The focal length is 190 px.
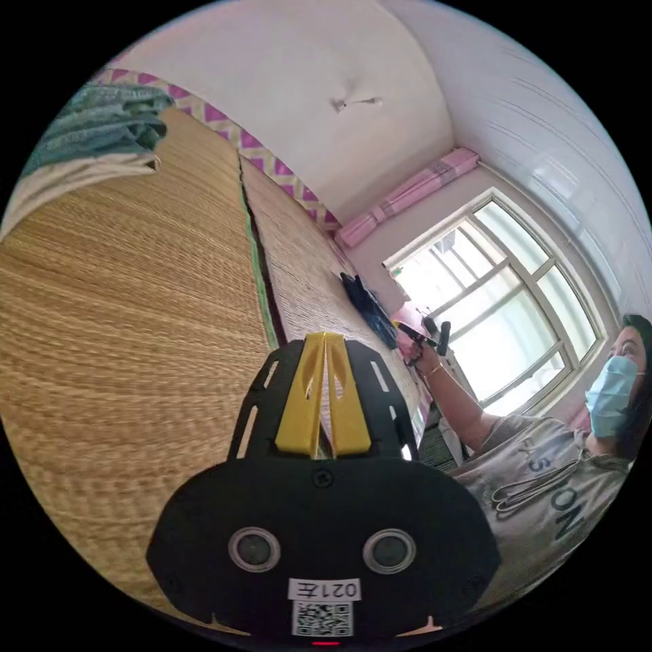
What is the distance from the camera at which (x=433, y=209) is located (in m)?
3.419

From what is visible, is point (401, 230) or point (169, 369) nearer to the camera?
point (169, 369)

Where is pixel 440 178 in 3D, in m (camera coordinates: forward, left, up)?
(3.153, -2.578, 3.592)

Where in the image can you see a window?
(502,305)

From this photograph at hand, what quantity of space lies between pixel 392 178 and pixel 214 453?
18.078ft

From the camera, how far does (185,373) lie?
30.3 centimetres

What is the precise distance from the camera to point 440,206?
3.333 meters

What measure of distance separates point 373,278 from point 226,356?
13.642 feet

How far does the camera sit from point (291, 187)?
10.526 feet

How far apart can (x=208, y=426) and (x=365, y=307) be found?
5.677 feet

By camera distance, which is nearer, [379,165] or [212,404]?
[212,404]

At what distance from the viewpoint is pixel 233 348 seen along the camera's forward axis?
444 millimetres

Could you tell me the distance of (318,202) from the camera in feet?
12.363

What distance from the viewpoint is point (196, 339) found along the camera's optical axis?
363 millimetres

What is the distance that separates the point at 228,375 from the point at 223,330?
12.4 cm

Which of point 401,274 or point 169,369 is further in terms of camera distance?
point 401,274

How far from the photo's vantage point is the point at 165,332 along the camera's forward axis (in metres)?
0.304

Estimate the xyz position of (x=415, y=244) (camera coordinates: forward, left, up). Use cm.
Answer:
(379.5, -192.9, 199.1)
